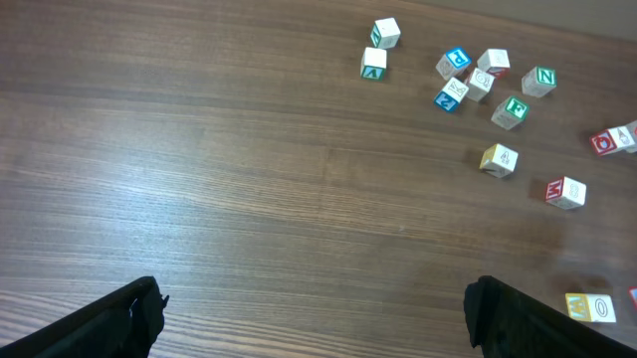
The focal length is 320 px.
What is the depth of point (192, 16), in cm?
47.3
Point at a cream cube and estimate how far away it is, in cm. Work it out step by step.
Pixel: (385, 31)
Edge pixels: (371, 33), (400, 33)
Span in the image = 400 - 371 = 29 px
True span ≈ 4.1 cm
Depth = focal length * true span / span in the image = 320 * 4.1 / 29 = 45.2 cm
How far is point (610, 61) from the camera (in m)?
0.526
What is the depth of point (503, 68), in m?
0.465
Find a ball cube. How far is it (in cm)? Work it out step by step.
Pixel: (452, 65)
Edge pixels: (444, 54), (462, 72)
Span in the image = sqrt((462 - 444)^2 + (72 - 54)^2) = 25 px
True span ≈ 3.6 cm
Depth = focal length * true span / span in the image = 320 * 3.6 / 25 = 46.1 cm
